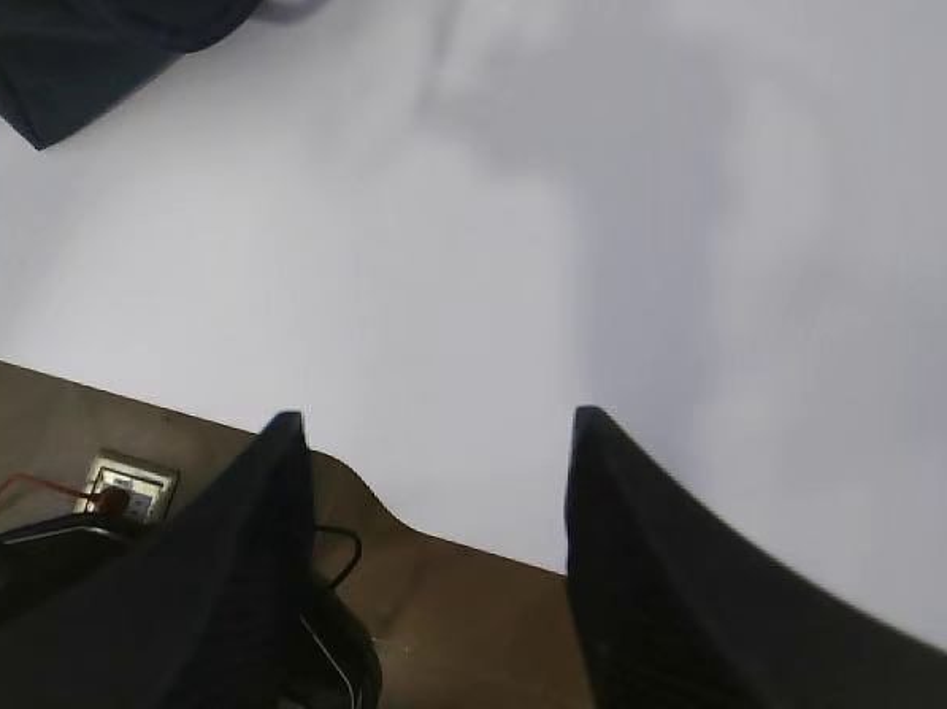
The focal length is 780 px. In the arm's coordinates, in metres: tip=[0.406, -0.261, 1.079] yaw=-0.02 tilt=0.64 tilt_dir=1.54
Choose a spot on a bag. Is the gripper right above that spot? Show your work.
Bag: at (76, 19)
Going straight down, the gripper lands at: (422, 468)
Error right in the picture ~ -0.176 m
Error up in the picture ~ 0.226 m
Picture right, in the arm's axes = (cos(yaw), sin(yaw)) = (cos(-0.02), sin(-0.02)) = (1.000, -0.020)
Picture up, in the arm's axes = (-sin(yaw), cos(yaw)) = (0.020, 1.000)
Move = error right * picture right + error up * picture up = -0.176 * (1.000, -0.020) + 0.226 * (0.020, 1.000) = (-0.171, 0.230) m
Target = tip + move = (0.406, -0.261) + (-0.171, 0.230) = (0.235, -0.031) m
Distance to move = sqrt((-0.171)**2 + 0.230**2) = 0.287 m
Lined up (within 0.02 m)? 0.287 >= 0.02, so no
